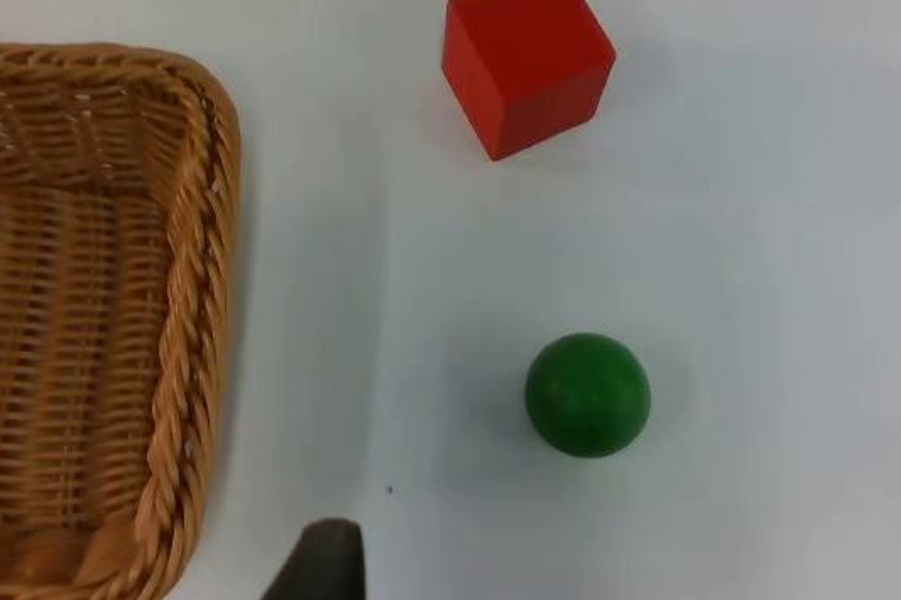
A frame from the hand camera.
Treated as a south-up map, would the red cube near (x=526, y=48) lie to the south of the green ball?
yes

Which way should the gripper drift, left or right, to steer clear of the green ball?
left

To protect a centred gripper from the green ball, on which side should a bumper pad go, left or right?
right

